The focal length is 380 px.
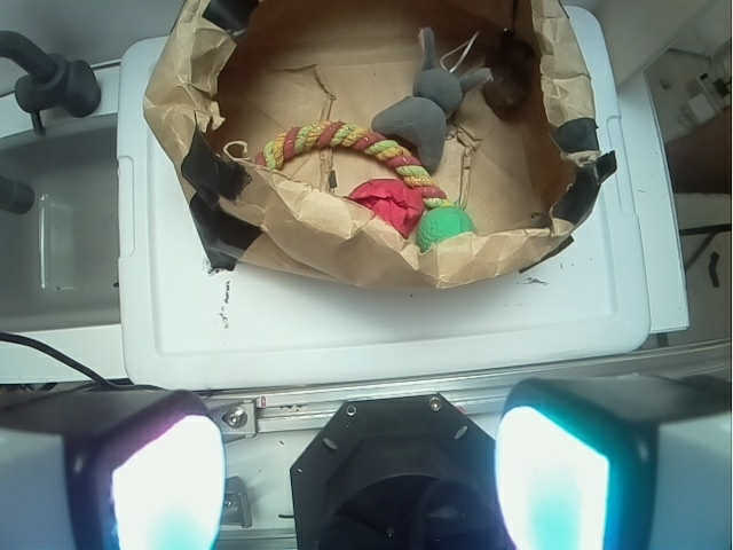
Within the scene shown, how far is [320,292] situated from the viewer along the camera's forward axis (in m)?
0.290

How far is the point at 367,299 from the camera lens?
0.290 meters

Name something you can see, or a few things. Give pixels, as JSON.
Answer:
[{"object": "metal rail", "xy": [378, 391]}, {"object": "bowl", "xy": [509, 73]}, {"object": "white lid", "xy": [378, 321]}]
